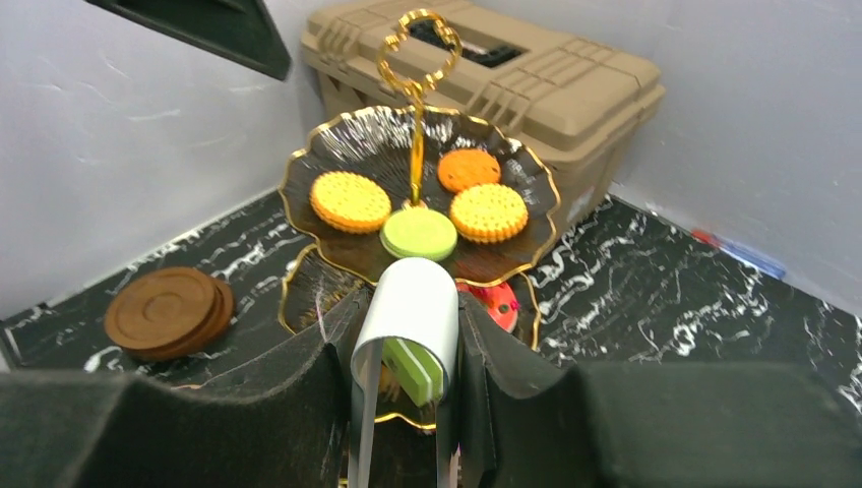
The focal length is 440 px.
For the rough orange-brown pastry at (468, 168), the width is 4.1cm.
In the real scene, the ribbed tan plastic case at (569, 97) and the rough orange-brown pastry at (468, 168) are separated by 20.4cm, point to point.
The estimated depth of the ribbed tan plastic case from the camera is 44.4cm.
